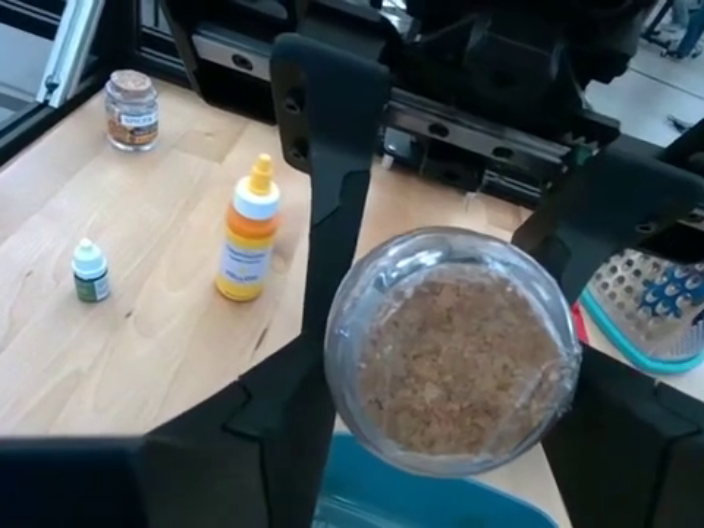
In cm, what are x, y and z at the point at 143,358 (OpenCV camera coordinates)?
(-13.1, 6.0, 31.3)

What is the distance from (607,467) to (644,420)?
0.043 feet

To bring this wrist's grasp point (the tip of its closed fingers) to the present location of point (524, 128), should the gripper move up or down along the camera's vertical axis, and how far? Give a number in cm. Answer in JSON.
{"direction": "up", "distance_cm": 5.7}

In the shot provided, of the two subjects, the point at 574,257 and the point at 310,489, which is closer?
the point at 310,489

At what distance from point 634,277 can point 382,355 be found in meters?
0.436

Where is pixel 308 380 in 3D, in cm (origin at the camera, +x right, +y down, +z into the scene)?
(-0.7, 1.9, 7.8)

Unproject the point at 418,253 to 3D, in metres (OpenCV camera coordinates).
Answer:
(0.012, -0.002, 0.081)

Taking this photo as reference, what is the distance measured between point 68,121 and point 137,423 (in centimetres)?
30.5

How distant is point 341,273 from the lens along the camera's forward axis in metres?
0.114

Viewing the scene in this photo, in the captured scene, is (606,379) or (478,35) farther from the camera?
(478,35)

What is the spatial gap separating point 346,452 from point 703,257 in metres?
0.190

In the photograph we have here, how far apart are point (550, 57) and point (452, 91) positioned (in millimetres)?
28

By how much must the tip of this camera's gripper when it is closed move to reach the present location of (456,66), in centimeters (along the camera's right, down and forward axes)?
(0.8, -7.1, 1.7)

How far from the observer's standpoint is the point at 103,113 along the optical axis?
470 millimetres

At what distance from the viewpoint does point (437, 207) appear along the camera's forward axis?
1.700 feet

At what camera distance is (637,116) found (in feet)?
10.647

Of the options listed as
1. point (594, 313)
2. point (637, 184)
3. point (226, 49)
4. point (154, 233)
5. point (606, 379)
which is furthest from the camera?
point (594, 313)

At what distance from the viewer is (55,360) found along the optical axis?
0.298 m

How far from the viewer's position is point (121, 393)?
294mm

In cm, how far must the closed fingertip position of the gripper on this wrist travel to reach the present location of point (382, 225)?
36.8

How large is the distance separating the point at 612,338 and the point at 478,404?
17.12 inches

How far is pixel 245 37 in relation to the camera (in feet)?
0.450

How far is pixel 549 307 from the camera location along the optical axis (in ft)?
0.249

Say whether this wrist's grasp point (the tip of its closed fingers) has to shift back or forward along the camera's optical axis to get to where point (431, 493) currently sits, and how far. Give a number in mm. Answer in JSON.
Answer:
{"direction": "forward", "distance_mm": 154}

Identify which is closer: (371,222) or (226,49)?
(226,49)

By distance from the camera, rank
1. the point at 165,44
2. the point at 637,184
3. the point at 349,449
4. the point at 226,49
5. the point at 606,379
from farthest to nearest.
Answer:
the point at 165,44, the point at 349,449, the point at 226,49, the point at 637,184, the point at 606,379

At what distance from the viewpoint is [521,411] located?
3.01 inches
